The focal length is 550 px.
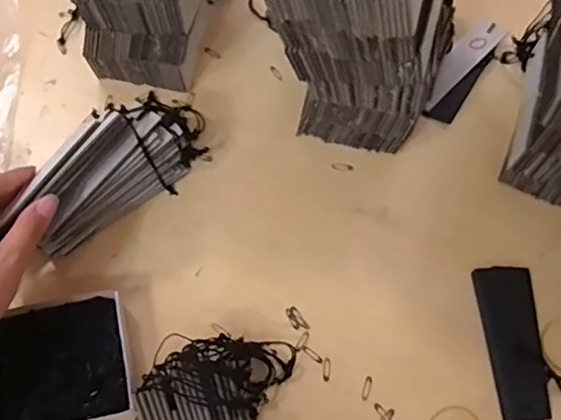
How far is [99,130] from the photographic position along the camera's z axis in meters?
0.41

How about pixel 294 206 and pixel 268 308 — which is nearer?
pixel 268 308

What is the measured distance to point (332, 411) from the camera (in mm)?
411

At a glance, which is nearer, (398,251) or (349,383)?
(349,383)

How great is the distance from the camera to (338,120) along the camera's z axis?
504 mm

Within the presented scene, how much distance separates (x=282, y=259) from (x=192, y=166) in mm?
121

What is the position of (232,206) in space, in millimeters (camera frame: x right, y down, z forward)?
(-43, -1, 496)

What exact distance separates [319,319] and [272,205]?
0.11 metres

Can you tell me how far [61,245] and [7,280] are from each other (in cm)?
8.7

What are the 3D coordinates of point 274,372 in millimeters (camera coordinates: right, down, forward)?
(-5, 127, 415)

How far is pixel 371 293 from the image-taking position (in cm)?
46.1

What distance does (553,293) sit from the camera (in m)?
0.47

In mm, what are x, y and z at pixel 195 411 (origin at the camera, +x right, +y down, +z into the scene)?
(-60, 143, 370)

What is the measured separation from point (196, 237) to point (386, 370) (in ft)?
0.63

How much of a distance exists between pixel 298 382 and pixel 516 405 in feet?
0.54

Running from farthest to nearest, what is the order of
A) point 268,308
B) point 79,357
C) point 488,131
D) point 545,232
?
point 488,131 > point 545,232 > point 268,308 > point 79,357

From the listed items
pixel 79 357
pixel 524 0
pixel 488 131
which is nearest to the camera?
pixel 79 357

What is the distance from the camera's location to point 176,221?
482mm

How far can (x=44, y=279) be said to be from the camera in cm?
44.7

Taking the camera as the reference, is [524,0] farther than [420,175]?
Yes

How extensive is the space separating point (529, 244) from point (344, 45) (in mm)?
237

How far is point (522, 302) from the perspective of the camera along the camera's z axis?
45.7 centimetres

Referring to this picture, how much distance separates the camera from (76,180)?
413mm
